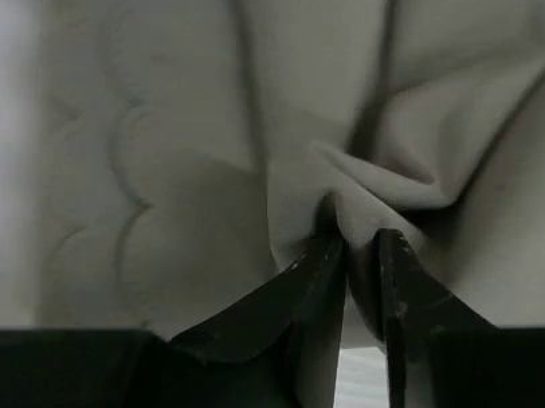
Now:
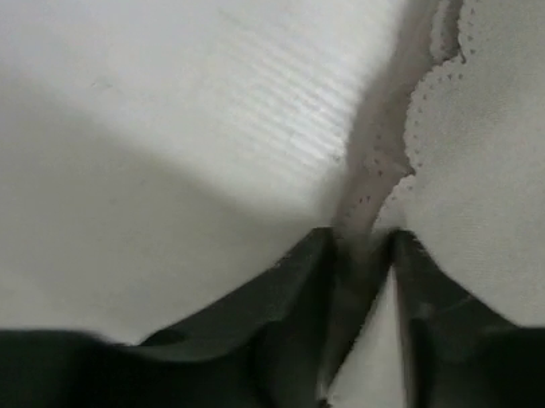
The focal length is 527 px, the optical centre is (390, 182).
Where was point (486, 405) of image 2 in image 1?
on the gripper
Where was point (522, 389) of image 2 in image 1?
on the gripper
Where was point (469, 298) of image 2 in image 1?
on the gripper
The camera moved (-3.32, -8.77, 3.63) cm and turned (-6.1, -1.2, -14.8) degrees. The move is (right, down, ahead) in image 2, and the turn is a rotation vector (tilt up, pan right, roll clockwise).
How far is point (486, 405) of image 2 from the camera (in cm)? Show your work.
Same point in image 1: it moves with the camera, so can't triangulate
Estimated depth ≈ 4.6 cm
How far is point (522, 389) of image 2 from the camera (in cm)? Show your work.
Same point in image 1: it moves with the camera, so can't triangulate
Estimated depth ≈ 3.6 cm
